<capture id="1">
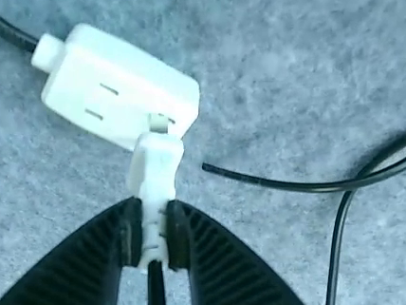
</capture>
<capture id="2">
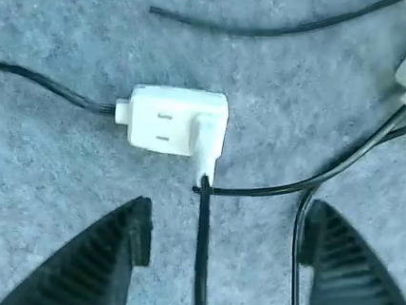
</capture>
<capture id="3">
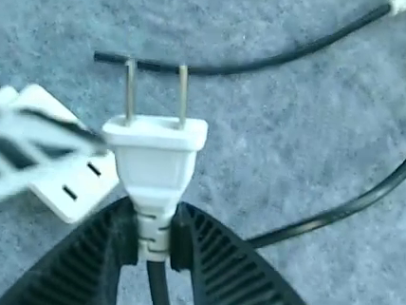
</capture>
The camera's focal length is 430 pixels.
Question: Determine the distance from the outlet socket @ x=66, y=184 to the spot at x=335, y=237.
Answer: 107 millimeters

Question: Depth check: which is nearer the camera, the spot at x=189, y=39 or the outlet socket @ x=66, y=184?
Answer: The outlet socket @ x=66, y=184

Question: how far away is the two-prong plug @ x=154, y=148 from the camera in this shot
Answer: 100 millimeters

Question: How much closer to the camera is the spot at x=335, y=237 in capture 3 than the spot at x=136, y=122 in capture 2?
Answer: 30 millimeters

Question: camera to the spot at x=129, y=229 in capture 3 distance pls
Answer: 114 millimeters

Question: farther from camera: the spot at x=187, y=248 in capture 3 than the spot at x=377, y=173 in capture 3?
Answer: No

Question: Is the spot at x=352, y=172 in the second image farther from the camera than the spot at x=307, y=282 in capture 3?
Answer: Yes

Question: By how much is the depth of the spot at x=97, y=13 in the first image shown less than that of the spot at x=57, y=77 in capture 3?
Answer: 32 millimeters

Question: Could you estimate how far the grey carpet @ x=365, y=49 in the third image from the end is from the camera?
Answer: 146 millimeters

